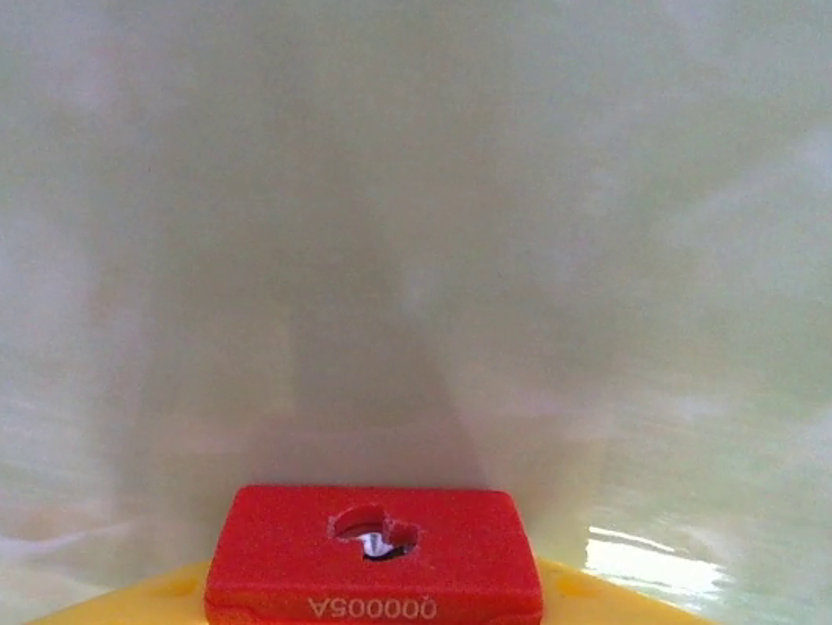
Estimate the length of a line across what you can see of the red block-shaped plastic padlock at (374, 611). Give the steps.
Real span: about 3.8 cm
Endpoints: (206, 611), (540, 611)
Span in the image = 540 - 206 = 334 px
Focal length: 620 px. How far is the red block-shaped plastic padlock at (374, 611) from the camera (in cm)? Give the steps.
Distance = focal length * real span / span in the image = 620 * 3.8 / 334 = 7.1 cm
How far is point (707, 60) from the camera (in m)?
0.065
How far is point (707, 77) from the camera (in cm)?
6.6
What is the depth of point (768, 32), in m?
0.064
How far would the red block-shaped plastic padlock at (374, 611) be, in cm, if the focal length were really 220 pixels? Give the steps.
Distance = focal length * real span / span in the image = 220 * 3.8 / 334 = 2.5 cm
